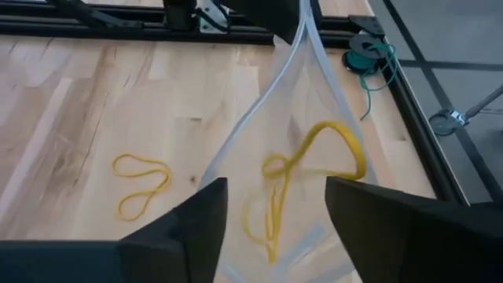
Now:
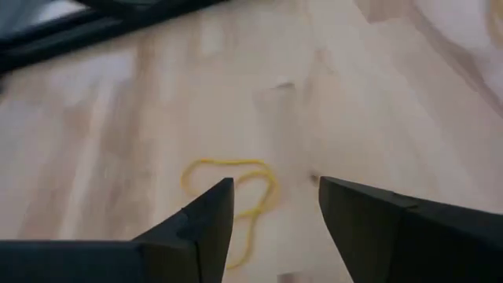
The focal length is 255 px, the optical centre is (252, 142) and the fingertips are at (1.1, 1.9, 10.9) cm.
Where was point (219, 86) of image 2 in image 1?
[154, 106]
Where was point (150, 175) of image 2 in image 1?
[89, 156]
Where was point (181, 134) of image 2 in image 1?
[118, 133]
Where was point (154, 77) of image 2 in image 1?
[108, 84]
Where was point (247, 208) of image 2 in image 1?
[149, 189]
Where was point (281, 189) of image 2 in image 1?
[172, 181]
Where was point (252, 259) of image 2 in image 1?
[143, 216]
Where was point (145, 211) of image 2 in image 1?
[82, 178]
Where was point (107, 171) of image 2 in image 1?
[56, 145]
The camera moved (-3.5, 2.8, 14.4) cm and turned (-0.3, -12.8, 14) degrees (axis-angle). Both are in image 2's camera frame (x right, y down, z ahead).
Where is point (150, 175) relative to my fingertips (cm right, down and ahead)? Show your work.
Match in image 1: (89, 156)
Lens distortion: small, but the shift is too small to rely on once the turn is undone
Estimated depth: about 22.0 cm
Right of the camera = (x - centre x) * depth / focal length = (150 - 252) * 22.0 / 255 = -8.8 cm
Down from the camera = (y - centre y) * depth / focal length = (175 - 142) * 22.0 / 255 = 2.8 cm
Offset = (right, down, depth) - fingertips = (-8.8, 2.8, 22.0) - (1.1, 1.9, 10.9) = (-9.9, 0.9, 11.1) cm
Would the fingertips close on that exact spot? no
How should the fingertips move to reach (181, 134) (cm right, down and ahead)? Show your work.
Match in image 1: (118, 133)
Lens distortion: small
Corrected for the turn = (118, 133) rotated by (0.3, 12.8, -14) degrees = (185, 156)
Shift in y = 156 - 134 = 22 px
Pixels from centre = 156 - 142 = 14 px
Depth = (focal length * move down - pixels from centre * move ahead) / shift = (255 * 2.8 - 14 * 14.4) / 22 = (714 - 201.6) / 22 = 512.4 / 22 = 23.3 cm
Right of the camera = (x - centre x) * depth / focal length = (181 - 252) * 23.3 / 255 = -6.5 cm
Down from the camera = (y - centre y) * depth / focal length = (134 - 142) * 23.3 / 255 = -0.7 cm
Offset = (right, down, depth) - fingertips = (-6.5, -0.7, 23.3) - (1.1, 1.9, 10.9) = (-7.6, -2.6, 12.4) cm
Would the fingertips close on that exact spot? no
